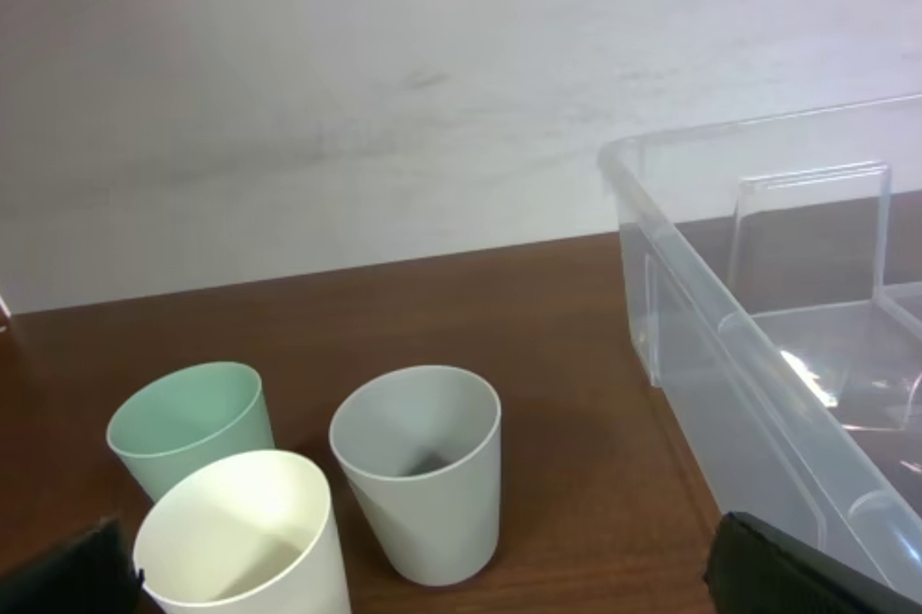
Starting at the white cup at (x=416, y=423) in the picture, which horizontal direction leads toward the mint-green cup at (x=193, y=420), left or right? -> left
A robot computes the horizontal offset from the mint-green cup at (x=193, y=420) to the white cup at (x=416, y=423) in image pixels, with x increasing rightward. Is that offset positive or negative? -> positive
